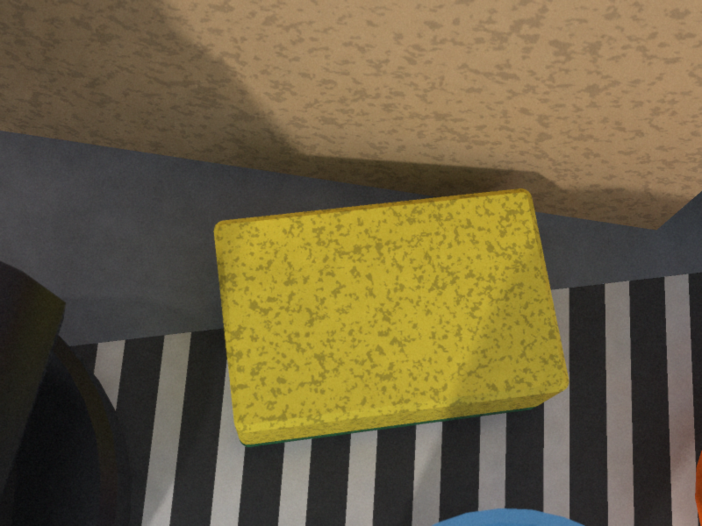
Need depth of the sponge located at x=386, y=316 from the camera. Reply in plain English.
Answer:
The z-distance from the camera to the sponge located at x=386, y=316 is 28.3 cm.
For this image, determine the depth of the spot at pixel x=225, y=280. Reply in plain English.
Answer:
The camera depth at the spot at pixel x=225, y=280 is 28.3 cm.
How far into the scene is the spot at pixel x=452, y=413, counting from the camera? Reply in plain English.
Answer:
The spot at pixel x=452, y=413 sits 29.7 cm from the camera.
Judging by depth only, is the spot at pixel x=118, y=140 nearer to the viewer than the spot at pixel x=442, y=324?
Answer:
nope
Is the spot at pixel x=356, y=97 nearer to the point the photo was taken from than the spot at pixel x=282, y=161?
Answer:
yep
What's the camera's distance to the spot at pixel x=189, y=116? Reply in plain English.
Answer:
The range from the camera to the spot at pixel x=189, y=116 is 30.2 cm.
Please compute the straight-line distance between the spot at pixel x=282, y=161 and the sponge located at x=386, y=316. Reply in plain English.
Answer:
Straight-line distance, the spot at pixel x=282, y=161 to the sponge located at x=386, y=316: 7.3 cm.
Kindly provide the distance between the spot at pixel x=452, y=413 and the spot at pixel x=118, y=140. Reply in plain English.
Answer:
Between the spot at pixel x=452, y=413 and the spot at pixel x=118, y=140, the distance is 14.2 cm.
